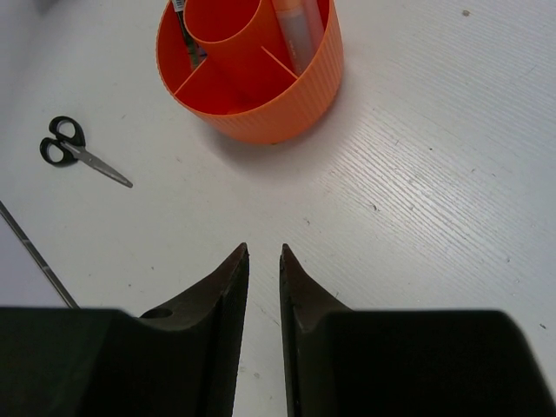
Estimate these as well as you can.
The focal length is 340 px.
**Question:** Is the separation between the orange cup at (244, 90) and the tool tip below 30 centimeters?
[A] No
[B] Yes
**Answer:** [B] Yes

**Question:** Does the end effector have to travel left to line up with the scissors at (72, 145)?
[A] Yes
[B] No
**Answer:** [A] Yes

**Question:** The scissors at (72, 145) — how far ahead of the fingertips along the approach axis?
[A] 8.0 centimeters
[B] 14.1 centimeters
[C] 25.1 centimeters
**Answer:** [C] 25.1 centimeters

